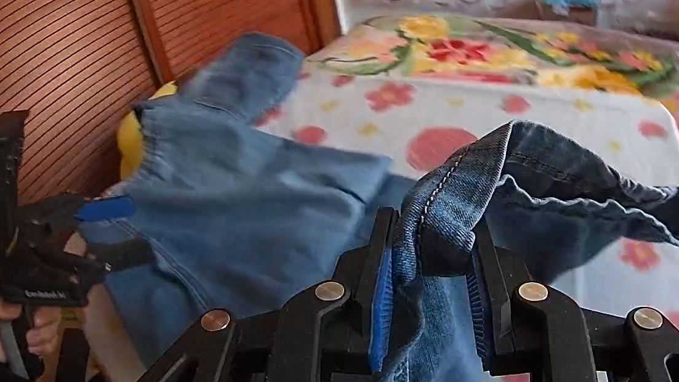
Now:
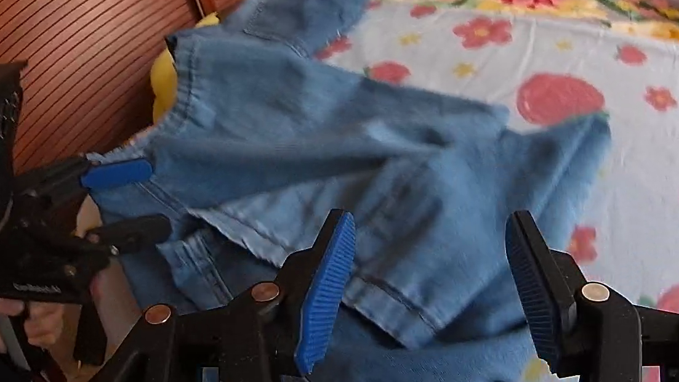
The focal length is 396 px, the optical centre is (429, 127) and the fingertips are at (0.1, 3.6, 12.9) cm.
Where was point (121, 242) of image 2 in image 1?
[112, 260]
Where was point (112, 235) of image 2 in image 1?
[104, 255]
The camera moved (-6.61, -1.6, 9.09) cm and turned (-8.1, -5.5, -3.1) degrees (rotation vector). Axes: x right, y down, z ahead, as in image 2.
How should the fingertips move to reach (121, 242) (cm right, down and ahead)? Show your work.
Same point in image 1: (112, 260)
Lens distortion: too large to triangulate
Depth ≈ 17.5 cm
Right of the camera ≈ -18.4 cm
Down from the camera ≈ 6.9 cm
Offset = (right, down, depth) - fingertips = (-18.4, 6.9, 17.5) - (0.1, 3.6, 12.9) = (-18.5, 3.3, 4.6) cm
Between the fingers? no
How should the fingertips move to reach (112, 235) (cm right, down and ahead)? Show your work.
Same point in image 1: (104, 255)
Lens distortion: too large to triangulate
Depth ≈ 17.3 cm
Right of the camera ≈ -18.9 cm
Down from the camera ≈ 6.5 cm
Offset = (right, down, depth) - fingertips = (-18.9, 6.5, 17.3) - (0.1, 3.6, 12.9) = (-19.0, 2.9, 4.4) cm
Between the fingers? no
